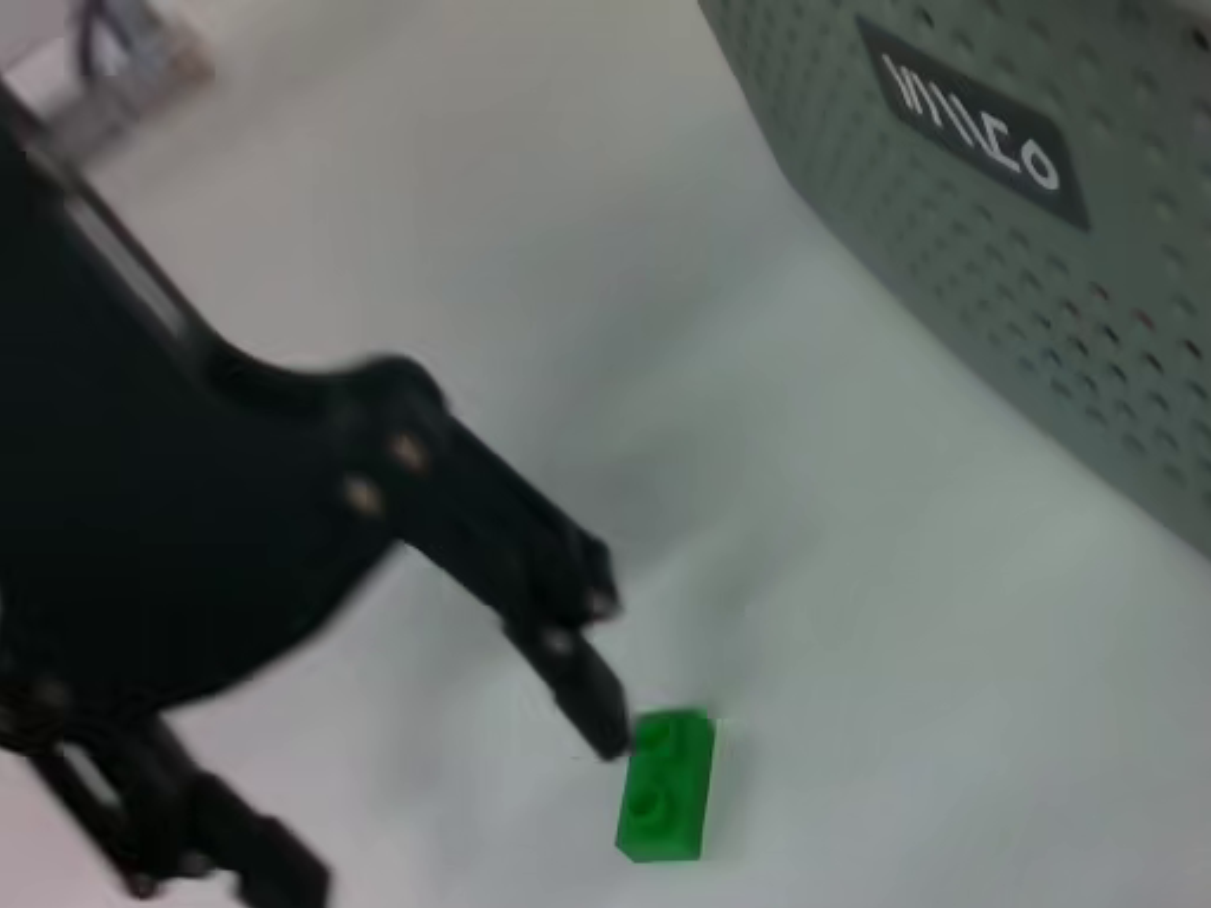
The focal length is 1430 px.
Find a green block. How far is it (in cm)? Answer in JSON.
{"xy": [663, 809], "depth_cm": 29.5}
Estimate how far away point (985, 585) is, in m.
0.307
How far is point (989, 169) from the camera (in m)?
0.238
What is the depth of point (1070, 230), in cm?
22.8
